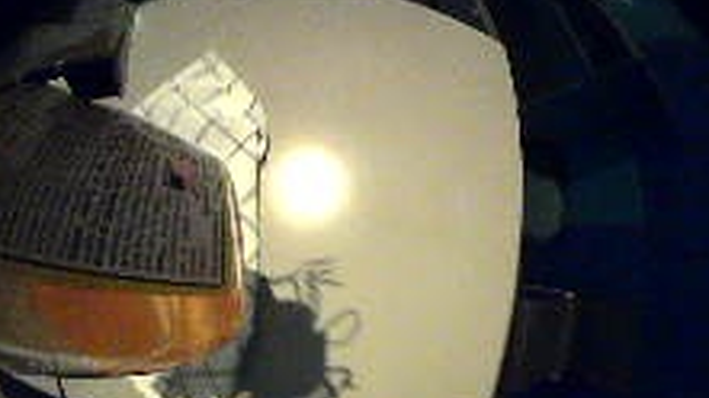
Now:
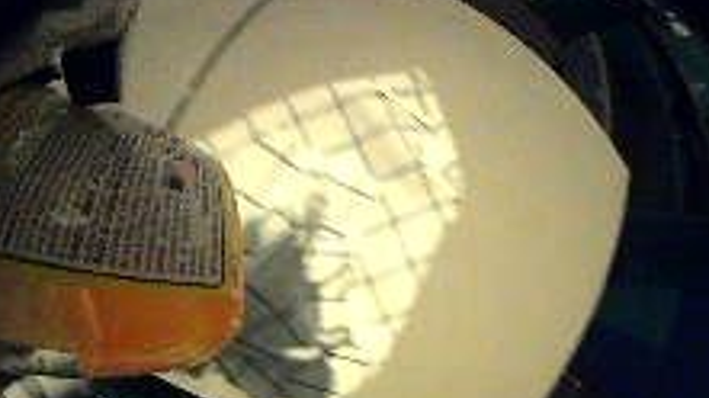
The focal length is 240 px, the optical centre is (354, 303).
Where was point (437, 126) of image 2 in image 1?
[232, 86]
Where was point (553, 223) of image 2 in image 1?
[409, 112]
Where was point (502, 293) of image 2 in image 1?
[371, 202]
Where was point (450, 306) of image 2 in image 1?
[310, 238]
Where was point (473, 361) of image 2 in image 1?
[373, 289]
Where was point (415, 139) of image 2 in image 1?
[211, 106]
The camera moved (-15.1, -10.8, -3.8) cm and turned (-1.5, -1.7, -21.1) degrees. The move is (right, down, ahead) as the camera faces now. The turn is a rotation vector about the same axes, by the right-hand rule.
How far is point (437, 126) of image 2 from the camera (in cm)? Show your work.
Same point in image 1: (232, 86)
Lens distortion: too large to triangulate
Depth ≈ 26.0 cm
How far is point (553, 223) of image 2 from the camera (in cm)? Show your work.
Same point in image 1: (409, 112)
Lens distortion: too large to triangulate
Depth ≈ 32.5 cm
